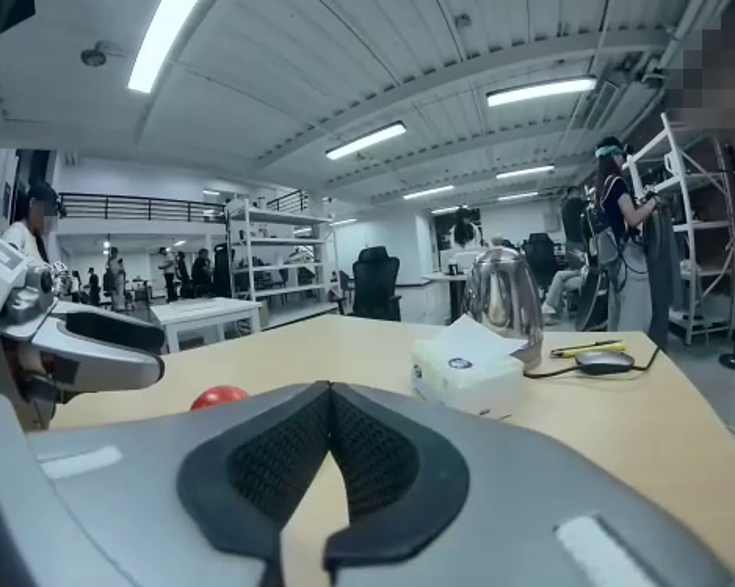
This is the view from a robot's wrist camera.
From the camera, how far is the spot at [358, 205]? Approximately 500 centimeters.
From the camera, how far is the spot at [256, 97]? Approximately 184 centimeters.
From the camera, how far is the spot at [456, 259]? Approximately 223 centimeters.
From the camera, how far is the spot at [503, 110]? Approximately 251 centimeters.
From the camera, how far is the spot at [375, 299]? Approximately 235 centimeters.
From the camera, how far is the spot at [411, 169]? Approximately 432 centimeters.
Give the depth of the spot at [463, 93] relative to the camera. The depth is 218 centimeters.
